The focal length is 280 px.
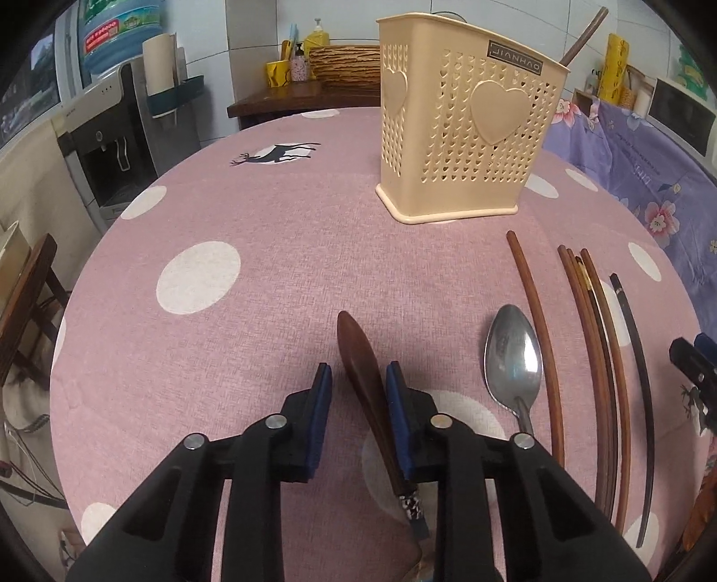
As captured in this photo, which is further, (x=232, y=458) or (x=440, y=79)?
(x=440, y=79)

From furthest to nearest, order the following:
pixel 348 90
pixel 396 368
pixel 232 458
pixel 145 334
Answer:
pixel 348 90
pixel 145 334
pixel 396 368
pixel 232 458

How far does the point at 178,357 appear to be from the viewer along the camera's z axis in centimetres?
12.9

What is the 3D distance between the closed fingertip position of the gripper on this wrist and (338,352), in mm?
14

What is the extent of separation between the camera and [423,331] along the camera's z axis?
0.473ft

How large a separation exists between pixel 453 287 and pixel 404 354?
2.25 inches

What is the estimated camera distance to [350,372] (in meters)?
0.121

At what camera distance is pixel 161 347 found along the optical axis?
0.132 m

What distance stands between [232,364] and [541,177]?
1.343 ft

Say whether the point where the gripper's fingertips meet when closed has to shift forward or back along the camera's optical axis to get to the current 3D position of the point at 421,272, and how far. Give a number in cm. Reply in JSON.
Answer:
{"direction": "forward", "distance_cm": 4.0}

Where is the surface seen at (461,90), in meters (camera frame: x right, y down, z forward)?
(0.061, -0.125, 0.120)

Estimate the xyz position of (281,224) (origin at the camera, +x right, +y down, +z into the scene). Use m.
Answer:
(-0.060, -0.057, 0.199)

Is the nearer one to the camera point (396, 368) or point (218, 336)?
point (396, 368)

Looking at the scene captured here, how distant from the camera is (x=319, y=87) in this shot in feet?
2.082

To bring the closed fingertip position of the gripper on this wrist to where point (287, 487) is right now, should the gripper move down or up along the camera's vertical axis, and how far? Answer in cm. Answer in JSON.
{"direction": "down", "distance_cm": 4.5}

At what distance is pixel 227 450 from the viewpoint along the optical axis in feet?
0.222

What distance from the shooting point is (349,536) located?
0.268ft

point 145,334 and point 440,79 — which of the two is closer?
point 440,79

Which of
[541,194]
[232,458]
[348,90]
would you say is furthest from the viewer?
[348,90]

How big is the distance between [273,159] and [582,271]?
334mm

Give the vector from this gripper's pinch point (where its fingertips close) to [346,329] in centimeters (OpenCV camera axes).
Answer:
(-0.6, -2.0, 0.1)

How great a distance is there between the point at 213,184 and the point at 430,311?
0.255 m

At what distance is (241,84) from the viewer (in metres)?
0.586

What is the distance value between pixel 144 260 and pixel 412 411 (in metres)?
0.231

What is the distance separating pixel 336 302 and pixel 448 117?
0.135 m

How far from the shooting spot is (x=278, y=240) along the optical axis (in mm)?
188

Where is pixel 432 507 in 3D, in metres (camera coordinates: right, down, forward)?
(0.031, 0.088, 0.090)
